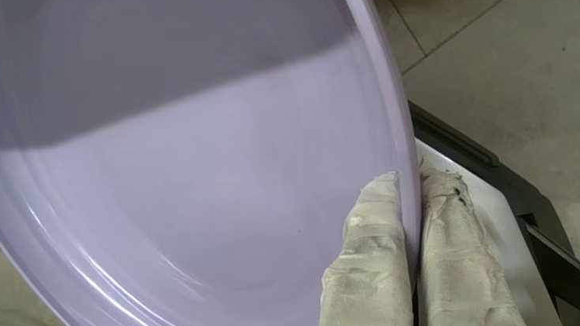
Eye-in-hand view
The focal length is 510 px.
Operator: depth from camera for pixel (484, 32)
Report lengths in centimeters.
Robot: 59.6 centimeters
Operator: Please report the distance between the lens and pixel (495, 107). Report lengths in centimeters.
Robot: 60.5 centimeters
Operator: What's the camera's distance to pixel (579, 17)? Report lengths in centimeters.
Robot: 53.7 centimeters
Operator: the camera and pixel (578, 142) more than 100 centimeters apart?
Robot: nope
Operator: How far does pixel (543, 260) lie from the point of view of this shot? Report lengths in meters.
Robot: 0.402 meters
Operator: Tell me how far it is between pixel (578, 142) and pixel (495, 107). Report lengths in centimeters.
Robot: 10.8 centimeters
